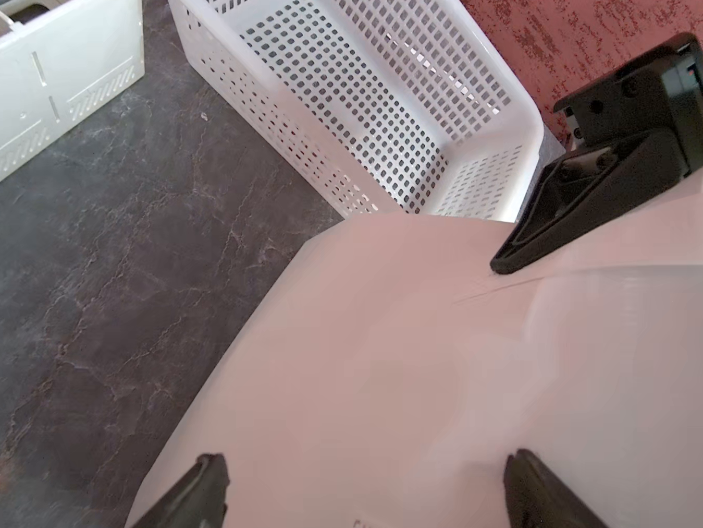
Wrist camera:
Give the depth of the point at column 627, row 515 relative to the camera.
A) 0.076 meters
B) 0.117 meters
A) 0.076 meters
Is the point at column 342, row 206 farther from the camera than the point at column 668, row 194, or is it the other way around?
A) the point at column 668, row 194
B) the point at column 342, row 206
B) the point at column 342, row 206
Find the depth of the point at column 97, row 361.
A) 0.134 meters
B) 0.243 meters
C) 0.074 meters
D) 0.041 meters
B) 0.243 meters
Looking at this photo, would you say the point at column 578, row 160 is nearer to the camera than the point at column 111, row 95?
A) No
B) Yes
B) Yes
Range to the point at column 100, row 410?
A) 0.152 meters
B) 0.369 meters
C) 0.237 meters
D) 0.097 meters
C) 0.237 meters
